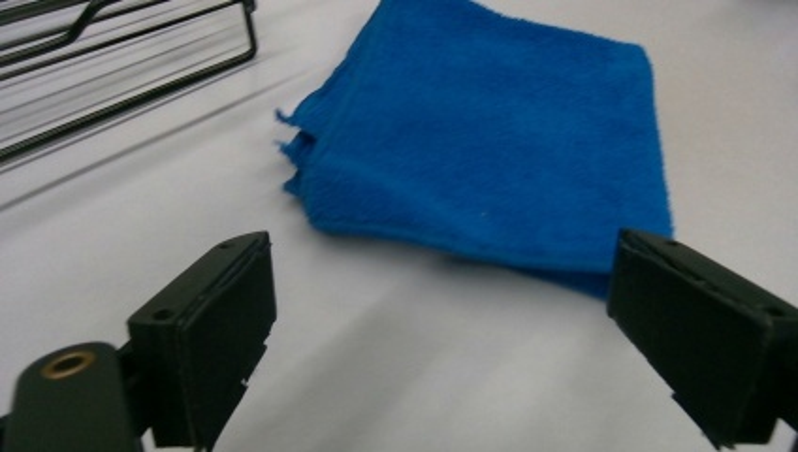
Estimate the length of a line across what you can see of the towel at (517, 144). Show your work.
True size ~ 15.8 cm
Edge pixels: (311, 95), (666, 180)
Size in the image = sqrt((666 - 311)**2 + (180 - 95)**2) = 365 px
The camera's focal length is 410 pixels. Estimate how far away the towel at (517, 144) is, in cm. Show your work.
Depth = focal length * true size / size in the image = 410 * 15.8 / 365 = 17.7 cm
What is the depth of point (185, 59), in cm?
21.8
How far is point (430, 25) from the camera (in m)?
0.218
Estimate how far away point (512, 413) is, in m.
0.134
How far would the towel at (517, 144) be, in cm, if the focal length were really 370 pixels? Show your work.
Depth = focal length * true size / size in the image = 370 * 15.8 / 365 = 16.0 cm
